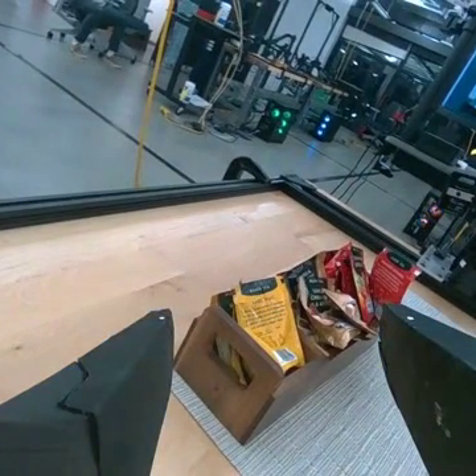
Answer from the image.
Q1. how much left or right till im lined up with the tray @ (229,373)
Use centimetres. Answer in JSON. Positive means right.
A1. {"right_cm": -1.3}

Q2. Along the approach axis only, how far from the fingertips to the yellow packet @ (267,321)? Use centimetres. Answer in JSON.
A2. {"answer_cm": 17.0}

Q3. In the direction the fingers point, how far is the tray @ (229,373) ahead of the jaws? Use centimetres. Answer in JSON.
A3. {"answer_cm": 14.1}

